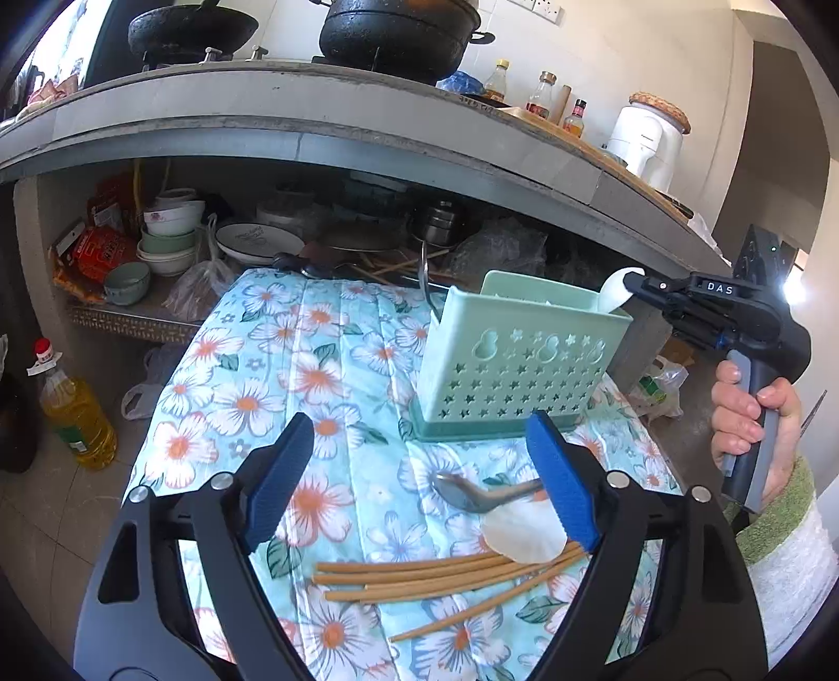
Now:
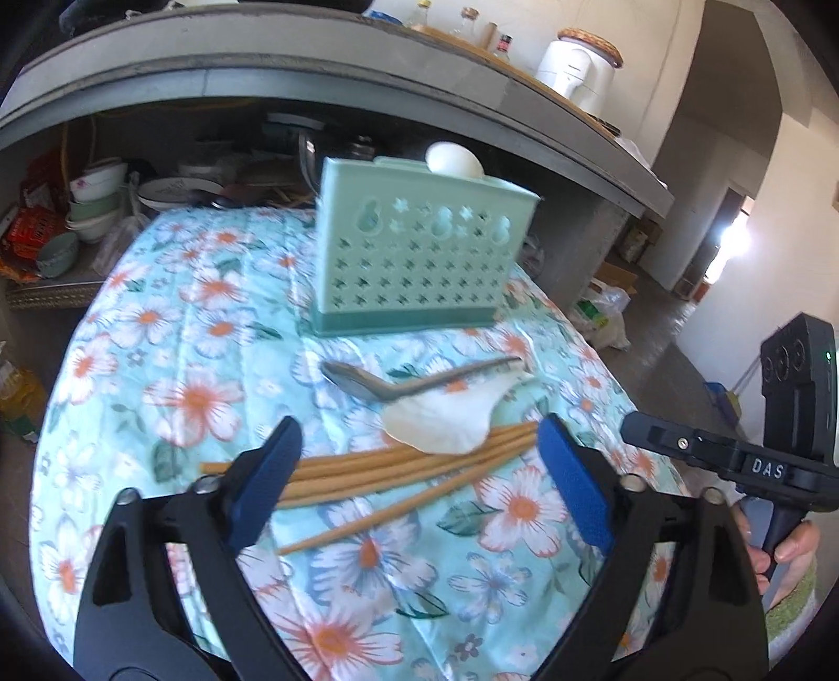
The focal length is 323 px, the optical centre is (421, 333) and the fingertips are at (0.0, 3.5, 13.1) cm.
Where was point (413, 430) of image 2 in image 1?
[504, 537]
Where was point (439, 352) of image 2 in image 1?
[529, 461]
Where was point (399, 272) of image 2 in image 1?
[504, 390]
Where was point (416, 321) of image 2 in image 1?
[509, 429]
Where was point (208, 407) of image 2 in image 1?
[320, 509]
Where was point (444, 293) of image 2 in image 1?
[538, 406]
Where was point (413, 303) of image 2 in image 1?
[510, 414]
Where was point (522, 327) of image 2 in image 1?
[597, 429]
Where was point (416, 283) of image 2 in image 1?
[517, 399]
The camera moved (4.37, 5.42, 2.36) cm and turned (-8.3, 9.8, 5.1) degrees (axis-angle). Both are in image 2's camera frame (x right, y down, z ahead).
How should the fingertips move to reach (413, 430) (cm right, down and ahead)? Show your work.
Same point in image 1: (504, 537)
Lens distortion: too large to triangulate
Depth ≈ 20.9 cm
Right of the camera ≈ -0.6 cm
Down from the camera ≈ 6.5 cm
From the fingertips = (right, down, depth) - fingertips = (-0.6, 6.5, 20.9) - (0.0, 3.5, 13.1) = (-0.6, 3.0, 7.8) cm
Between the fingers? no
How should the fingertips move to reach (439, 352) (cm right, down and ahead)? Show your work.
Same point in image 1: (529, 461)
Lens distortion: too large to triangulate
Depth ≈ 27.3 cm
Right of the camera = (x - centre x) · depth / focal length = (439 - 421) · 27.3 / 323 = 1.5 cm
Down from the camera = (y - centre y) · depth / focal length = (352 - 333) · 27.3 / 323 = 1.6 cm
From the fingertips = (right, down, depth) - fingertips = (1.5, 1.6, 27.3) - (0.0, 3.5, 13.1) = (1.5, -1.9, 14.2) cm
Between the fingers? no
